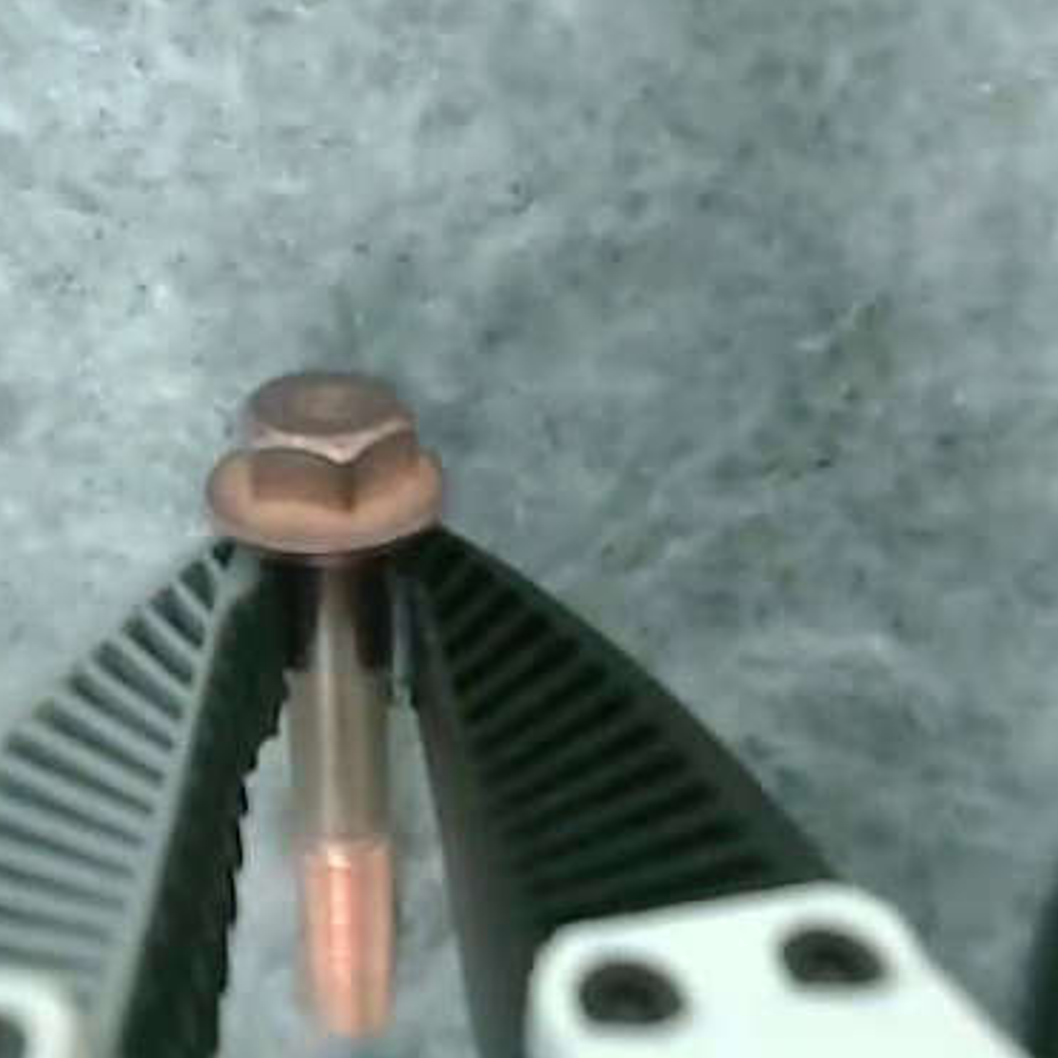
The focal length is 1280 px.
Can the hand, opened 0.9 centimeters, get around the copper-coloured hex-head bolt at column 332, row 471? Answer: No.
